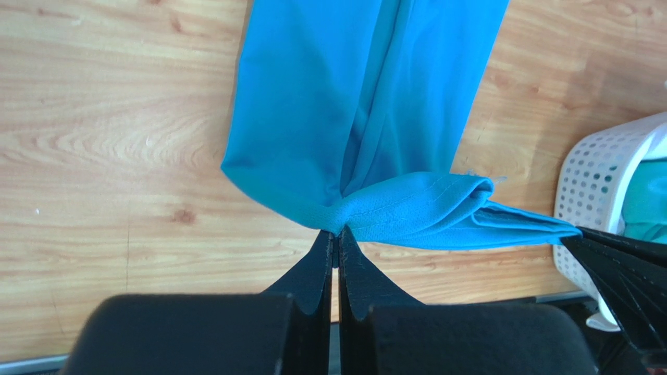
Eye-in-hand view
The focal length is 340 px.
**which of the cloth at (407, 208) and the spot at (550, 296) does the camera see from farther away**
the spot at (550, 296)

**Need depth of the spot at (24, 111) from the camera. In metres, please.**
0.219 m

**Depth of the spot at (185, 78) from the viewer? In metres, please.**
0.246 m

**What's the range from the camera to the spot at (292, 178)? In metres, please.**
0.279 m

**I need to know if the spot at (137, 247) is closer than 0.5 m to the camera. Write 1 for yes and 0 for no.**
1

